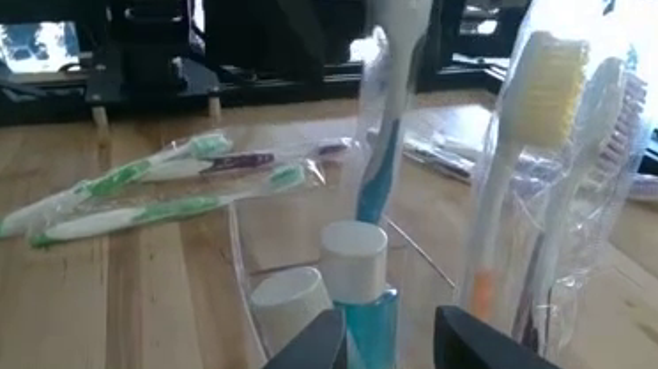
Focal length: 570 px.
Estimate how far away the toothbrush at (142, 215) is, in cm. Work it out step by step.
Actual size ≈ 19.5 cm
Opposite edges: (31, 243), (305, 174)
Size in pixels = √((305 - 31)² + (243 - 174)²) = 283 px
Distance = focal length × actual size / size in pixels = 570 × 19.5 / 283 = 39.3 cm
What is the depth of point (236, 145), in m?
0.50
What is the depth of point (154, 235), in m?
0.37
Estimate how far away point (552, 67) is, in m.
0.15
